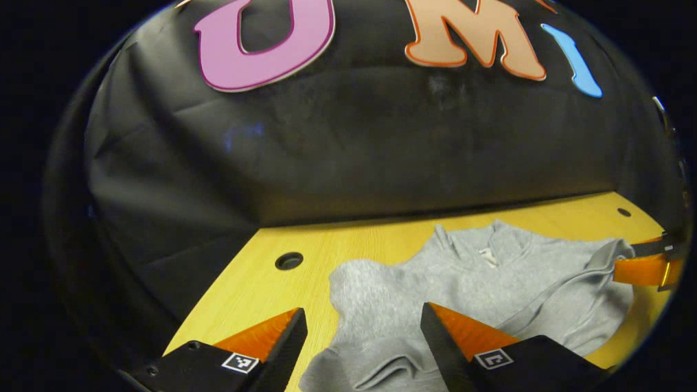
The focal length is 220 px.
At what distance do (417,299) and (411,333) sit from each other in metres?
0.044

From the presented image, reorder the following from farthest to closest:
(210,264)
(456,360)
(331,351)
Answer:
(210,264), (331,351), (456,360)

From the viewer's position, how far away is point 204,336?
0.180 m

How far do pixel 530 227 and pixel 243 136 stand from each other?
53.8 cm

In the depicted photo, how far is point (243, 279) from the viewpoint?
0.958ft

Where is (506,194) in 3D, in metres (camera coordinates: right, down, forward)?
(0.303, -0.011, 0.345)

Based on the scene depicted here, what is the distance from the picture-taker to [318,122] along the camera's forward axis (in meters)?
0.331

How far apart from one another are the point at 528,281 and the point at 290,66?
471 mm

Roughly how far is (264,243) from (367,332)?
0.291 m

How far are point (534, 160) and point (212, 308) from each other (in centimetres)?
62.2

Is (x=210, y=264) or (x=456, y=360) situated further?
(x=210, y=264)

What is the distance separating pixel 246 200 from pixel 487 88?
504 millimetres

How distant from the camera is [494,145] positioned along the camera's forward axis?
31.3cm

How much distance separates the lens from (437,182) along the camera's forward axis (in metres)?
0.357

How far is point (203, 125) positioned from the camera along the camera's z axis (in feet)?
1.102

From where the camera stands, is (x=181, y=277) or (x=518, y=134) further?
(x=181, y=277)

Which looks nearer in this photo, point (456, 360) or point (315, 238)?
point (456, 360)

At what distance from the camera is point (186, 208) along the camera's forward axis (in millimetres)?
389

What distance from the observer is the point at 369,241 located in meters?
0.348

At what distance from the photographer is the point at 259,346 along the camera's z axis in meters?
0.079

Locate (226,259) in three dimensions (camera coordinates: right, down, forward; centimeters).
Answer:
(-28.5, 15.7, 43.2)

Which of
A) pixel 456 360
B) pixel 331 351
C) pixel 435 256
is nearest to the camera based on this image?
pixel 456 360

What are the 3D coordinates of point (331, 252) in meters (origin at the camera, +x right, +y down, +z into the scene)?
(-0.028, 0.101, 0.332)
